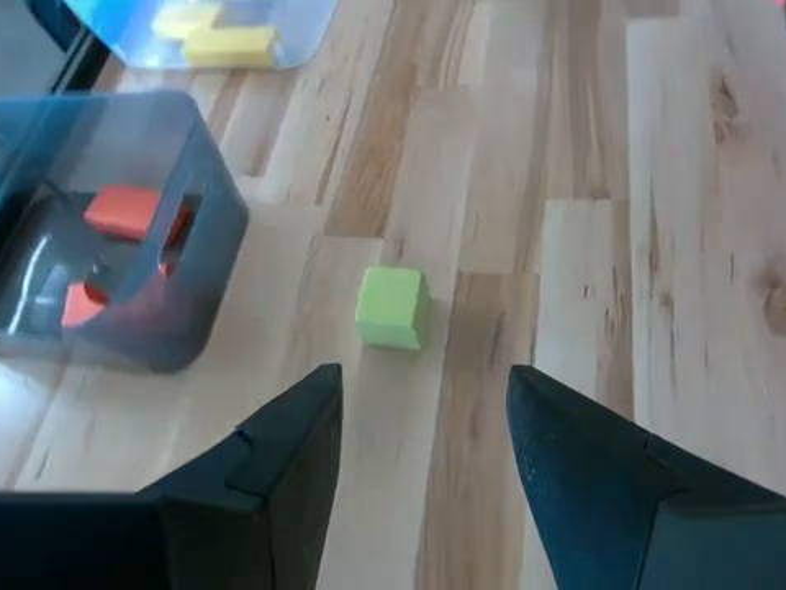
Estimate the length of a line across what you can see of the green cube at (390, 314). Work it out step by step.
Physical size ≈ 4.0 cm
Opposite edges: (387, 347), (396, 267)
Size in the image = √((396 − 387)² + (347 − 267)²) = 81 px
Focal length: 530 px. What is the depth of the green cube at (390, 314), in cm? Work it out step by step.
Distance from the camera = focal length × physical size ÷ size in the image = 530 × 4.0 ÷ 81 = 26.2 cm
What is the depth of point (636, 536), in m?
0.065
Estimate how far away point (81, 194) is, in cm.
37.1
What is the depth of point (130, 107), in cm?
28.9
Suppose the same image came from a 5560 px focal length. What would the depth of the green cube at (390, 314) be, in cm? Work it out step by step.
Distance from the camera = focal length × physical size ÷ size in the image = 5560 × 4.0 ÷ 81 = 274.6 cm
